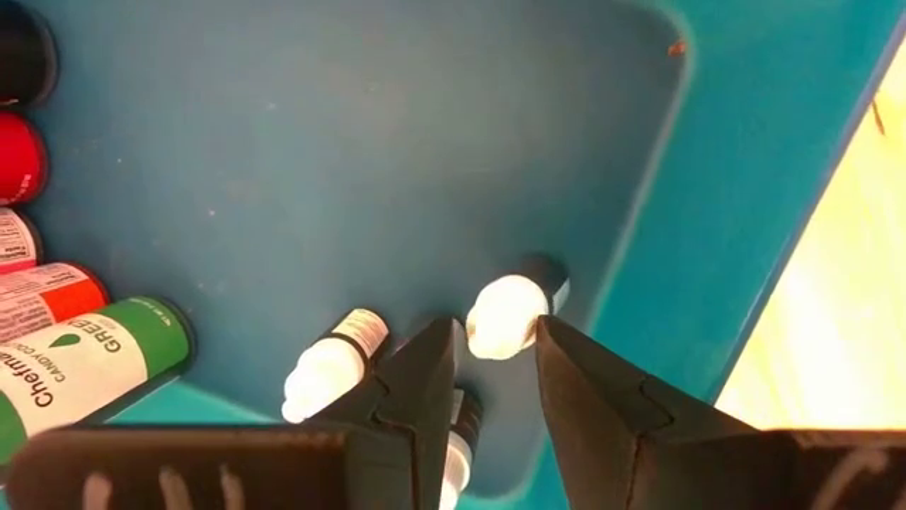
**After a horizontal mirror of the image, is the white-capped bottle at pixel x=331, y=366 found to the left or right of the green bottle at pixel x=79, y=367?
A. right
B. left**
B.

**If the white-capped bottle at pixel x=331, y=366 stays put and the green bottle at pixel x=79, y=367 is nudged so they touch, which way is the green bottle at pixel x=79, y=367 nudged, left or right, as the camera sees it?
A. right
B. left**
A.

